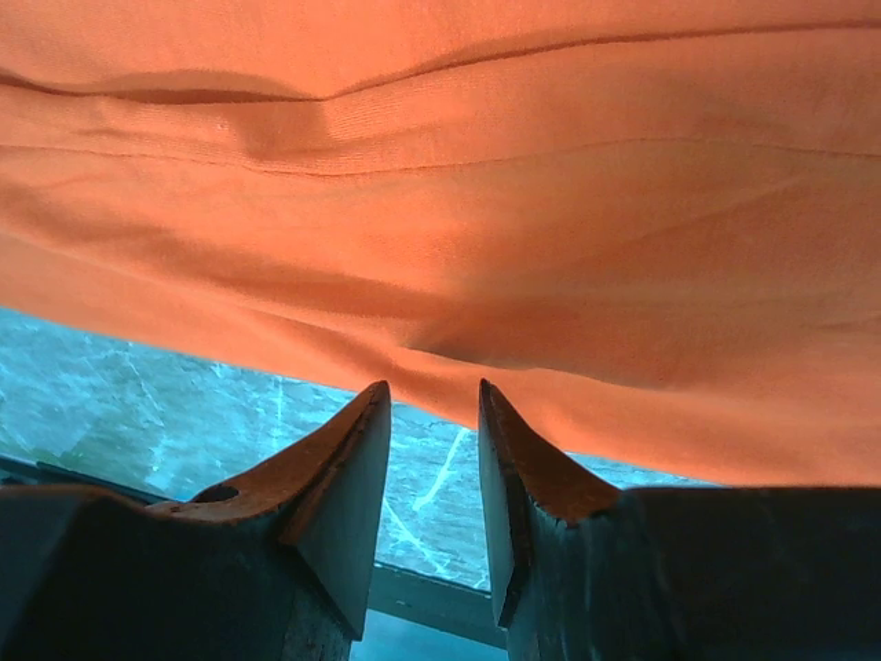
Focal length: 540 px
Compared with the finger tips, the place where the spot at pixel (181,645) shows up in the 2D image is lower.
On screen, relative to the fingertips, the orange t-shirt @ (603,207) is higher.
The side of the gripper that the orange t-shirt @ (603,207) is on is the right.
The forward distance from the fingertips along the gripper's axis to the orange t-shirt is 0.008 m.
